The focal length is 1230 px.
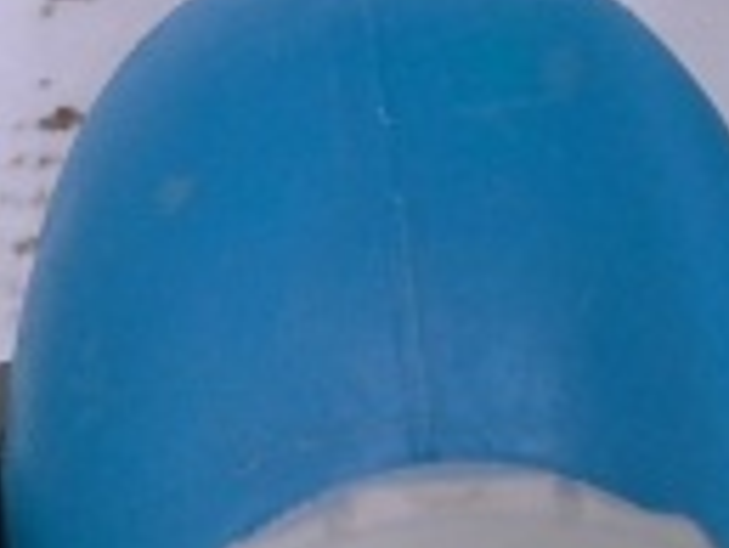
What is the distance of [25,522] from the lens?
0.283ft

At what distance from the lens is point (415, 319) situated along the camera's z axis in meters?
0.08

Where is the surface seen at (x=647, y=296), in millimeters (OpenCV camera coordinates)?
(19, 2, 85)

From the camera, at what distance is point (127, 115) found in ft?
0.33

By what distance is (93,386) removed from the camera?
0.278ft

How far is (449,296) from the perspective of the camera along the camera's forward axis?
81 millimetres

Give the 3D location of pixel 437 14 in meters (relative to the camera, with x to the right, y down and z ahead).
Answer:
(0.005, -0.020, 0.098)

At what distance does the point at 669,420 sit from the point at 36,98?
28.6cm

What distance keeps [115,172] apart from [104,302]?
0.040 ft

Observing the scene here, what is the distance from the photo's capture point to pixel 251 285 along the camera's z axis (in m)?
0.08

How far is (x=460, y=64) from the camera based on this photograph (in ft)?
0.31

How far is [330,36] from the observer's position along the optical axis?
0.10 m

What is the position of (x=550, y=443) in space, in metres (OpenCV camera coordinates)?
(0.011, 0.011, 0.076)

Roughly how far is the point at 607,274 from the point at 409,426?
0.02 meters

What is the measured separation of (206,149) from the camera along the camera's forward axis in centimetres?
9.1
